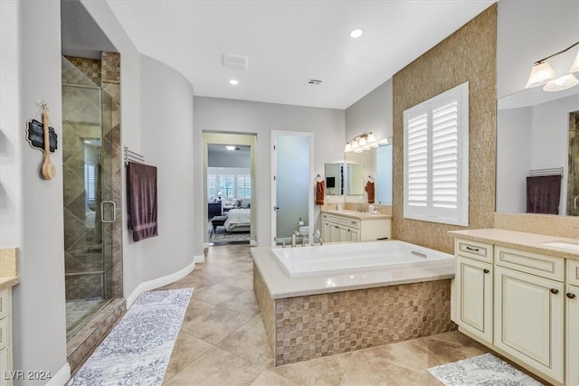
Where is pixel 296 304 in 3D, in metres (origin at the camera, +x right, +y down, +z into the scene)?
(0.05, 0.77, 1.69)

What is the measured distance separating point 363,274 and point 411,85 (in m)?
2.44

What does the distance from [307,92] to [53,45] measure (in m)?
3.15

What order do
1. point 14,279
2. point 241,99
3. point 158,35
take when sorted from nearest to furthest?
point 14,279
point 158,35
point 241,99

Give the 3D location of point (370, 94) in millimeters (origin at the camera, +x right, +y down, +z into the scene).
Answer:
(1323, -1611, 4004)

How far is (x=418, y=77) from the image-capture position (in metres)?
2.93

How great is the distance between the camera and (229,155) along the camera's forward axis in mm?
10023

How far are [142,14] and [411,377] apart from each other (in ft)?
11.8

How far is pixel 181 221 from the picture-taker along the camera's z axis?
11.5 ft

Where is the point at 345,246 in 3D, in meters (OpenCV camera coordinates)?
(0.67, 0.64, 2.95)

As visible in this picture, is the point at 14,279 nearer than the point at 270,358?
Yes

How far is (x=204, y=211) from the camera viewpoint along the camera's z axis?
517 cm

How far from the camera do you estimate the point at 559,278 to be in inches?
52.9

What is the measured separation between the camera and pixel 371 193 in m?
4.00

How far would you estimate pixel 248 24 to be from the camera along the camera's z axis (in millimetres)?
2365

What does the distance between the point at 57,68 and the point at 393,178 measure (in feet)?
11.7

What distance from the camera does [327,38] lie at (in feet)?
8.41

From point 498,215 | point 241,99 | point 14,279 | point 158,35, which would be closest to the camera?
point 14,279

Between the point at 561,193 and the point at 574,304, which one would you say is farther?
the point at 561,193

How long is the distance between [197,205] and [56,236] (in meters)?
2.72

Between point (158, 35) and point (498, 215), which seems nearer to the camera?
point (498, 215)

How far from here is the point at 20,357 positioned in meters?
1.21

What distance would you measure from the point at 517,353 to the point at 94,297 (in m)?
3.45
